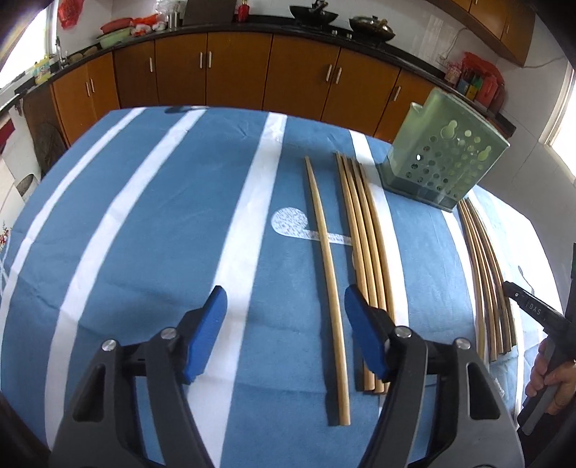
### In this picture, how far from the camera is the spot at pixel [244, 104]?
From the viewpoint of this photo, the spot at pixel [244, 104] is 1.216 meters away.

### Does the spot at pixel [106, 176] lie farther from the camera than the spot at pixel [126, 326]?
yes

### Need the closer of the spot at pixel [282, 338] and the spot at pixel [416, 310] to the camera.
From the camera's viewpoint, the closer of the spot at pixel [282, 338] and the spot at pixel [416, 310] is the spot at pixel [282, 338].

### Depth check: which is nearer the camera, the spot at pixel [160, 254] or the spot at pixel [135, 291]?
From the camera's viewpoint, the closer of the spot at pixel [160, 254] and the spot at pixel [135, 291] is the spot at pixel [135, 291].

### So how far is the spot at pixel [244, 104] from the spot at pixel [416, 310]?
Going straight from the spot at pixel [244, 104] to the spot at pixel [416, 310] covers 1.434 meters.

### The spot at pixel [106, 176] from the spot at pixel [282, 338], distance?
The spot at pixel [282, 338] lies at a distance from the spot at pixel [106, 176] of about 0.259 meters.

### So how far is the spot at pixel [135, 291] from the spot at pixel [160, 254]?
In the real scene, the spot at pixel [135, 291] and the spot at pixel [160, 254] are separated by 0.036 meters, point to point.

